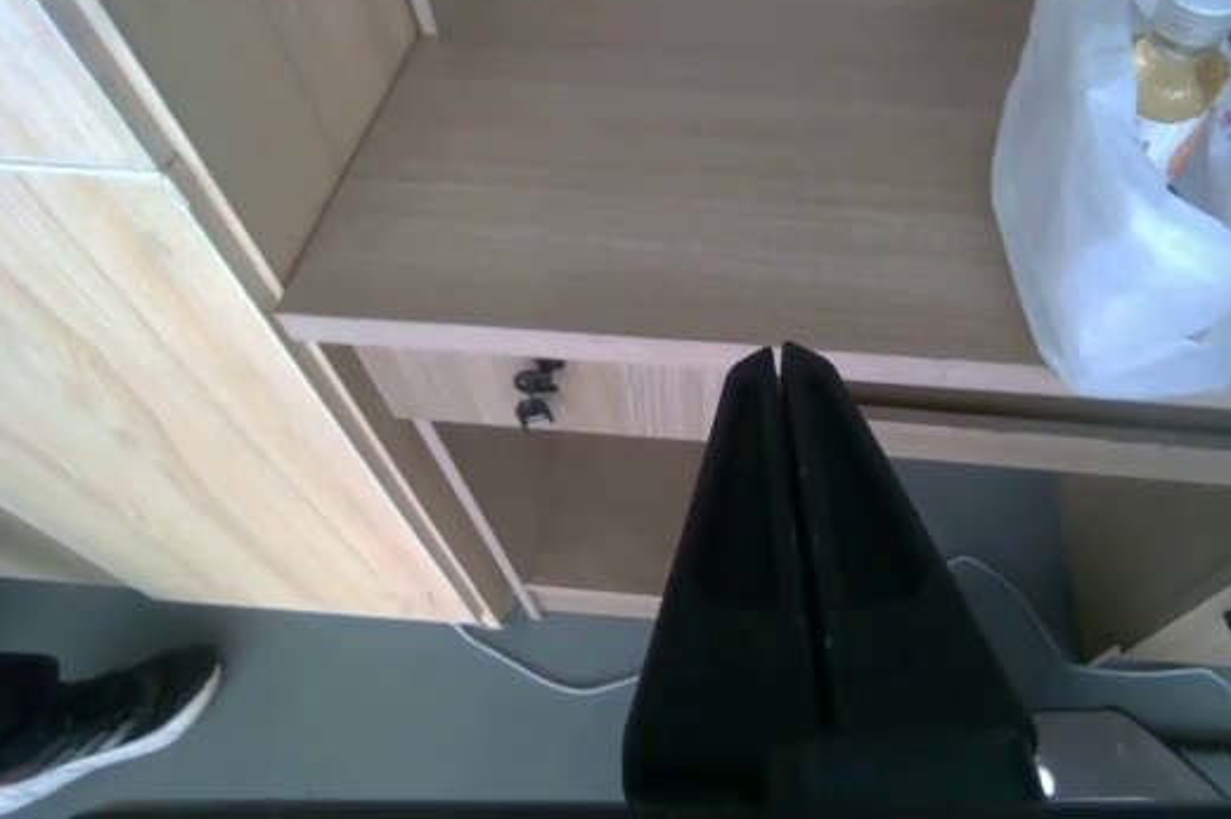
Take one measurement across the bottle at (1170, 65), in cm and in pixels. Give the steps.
Physical size ≈ 5.8 cm
Edges: (1134, 47), (1221, 91)
Apparent size = √((1221 − 1134)² + (91 − 47)²) = 97 px
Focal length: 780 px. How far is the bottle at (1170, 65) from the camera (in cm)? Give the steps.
Depth = focal length × physical size / apparent size = 780 × 5.8 / 97 = 46.6 cm
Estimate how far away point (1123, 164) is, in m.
0.404
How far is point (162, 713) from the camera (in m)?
1.051
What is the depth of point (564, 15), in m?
0.730
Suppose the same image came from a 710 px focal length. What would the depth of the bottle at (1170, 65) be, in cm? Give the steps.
Depth = focal length × physical size / apparent size = 710 × 5.8 / 97 = 42.5 cm
